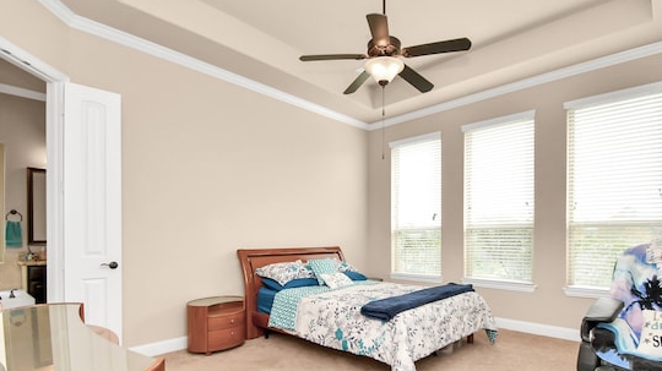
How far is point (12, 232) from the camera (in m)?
4.297
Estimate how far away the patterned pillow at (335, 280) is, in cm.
437.1
